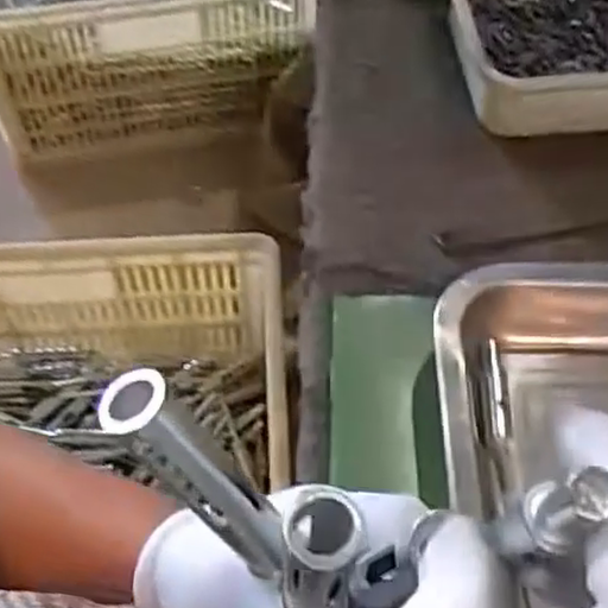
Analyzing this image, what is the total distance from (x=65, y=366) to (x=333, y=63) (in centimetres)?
53.5

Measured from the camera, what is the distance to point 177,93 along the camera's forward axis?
1111mm

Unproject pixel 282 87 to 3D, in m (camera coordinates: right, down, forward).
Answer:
(-0.028, -0.273, 1.085)

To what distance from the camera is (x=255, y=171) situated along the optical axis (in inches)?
43.17

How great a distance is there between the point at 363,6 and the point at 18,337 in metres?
0.555

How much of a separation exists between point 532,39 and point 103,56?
2.382 feet

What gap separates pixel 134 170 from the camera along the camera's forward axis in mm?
1160

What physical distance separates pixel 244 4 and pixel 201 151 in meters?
0.193

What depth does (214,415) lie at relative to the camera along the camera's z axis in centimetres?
91.9

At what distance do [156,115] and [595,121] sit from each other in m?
0.760

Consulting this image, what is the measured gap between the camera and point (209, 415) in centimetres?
92.0

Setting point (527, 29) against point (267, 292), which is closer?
point (527, 29)

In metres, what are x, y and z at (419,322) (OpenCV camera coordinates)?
(0.055, 0.010, 0.394)

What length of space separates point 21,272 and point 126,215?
37.7 centimetres

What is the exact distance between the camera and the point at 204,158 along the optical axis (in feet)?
3.680

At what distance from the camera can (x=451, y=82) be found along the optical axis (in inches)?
20.33

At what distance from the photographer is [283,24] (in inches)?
41.84

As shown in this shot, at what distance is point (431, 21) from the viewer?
532 mm

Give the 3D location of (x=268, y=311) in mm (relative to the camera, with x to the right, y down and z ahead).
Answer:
(-37, 10, 869)
